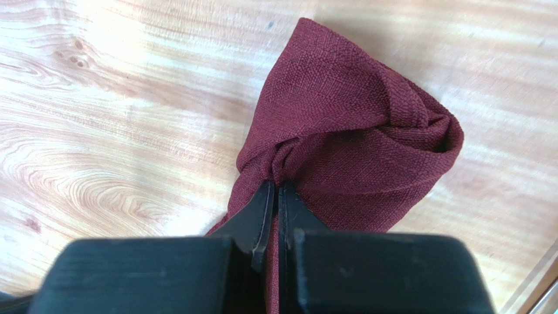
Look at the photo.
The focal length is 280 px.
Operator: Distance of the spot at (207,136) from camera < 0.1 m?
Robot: No
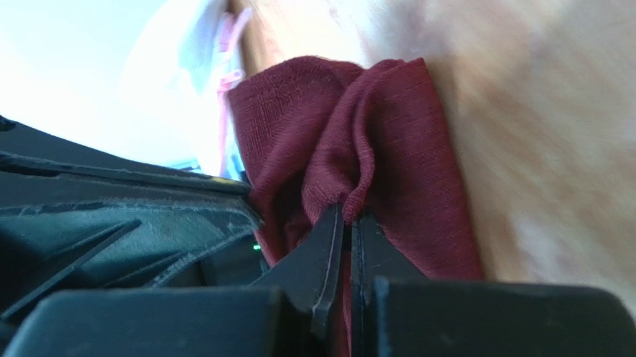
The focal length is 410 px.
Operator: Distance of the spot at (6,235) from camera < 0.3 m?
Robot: Yes
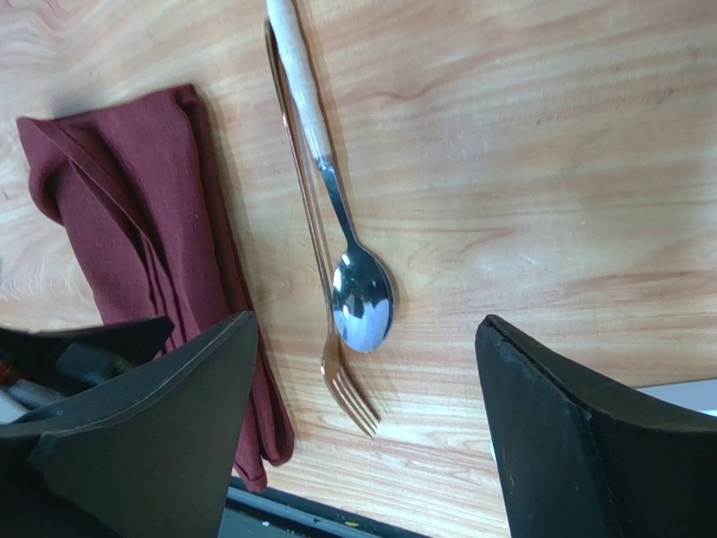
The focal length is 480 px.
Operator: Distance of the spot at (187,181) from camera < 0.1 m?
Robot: No
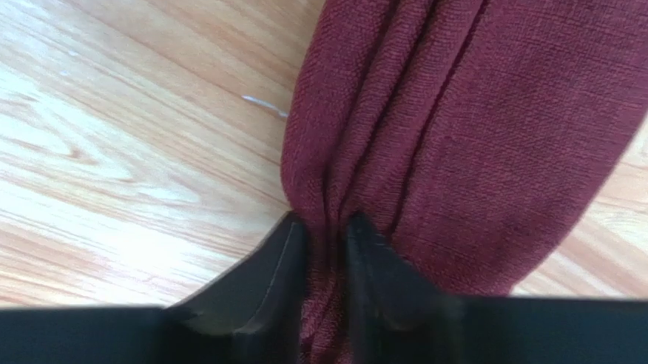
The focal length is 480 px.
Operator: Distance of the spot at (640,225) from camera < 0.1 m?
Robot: No
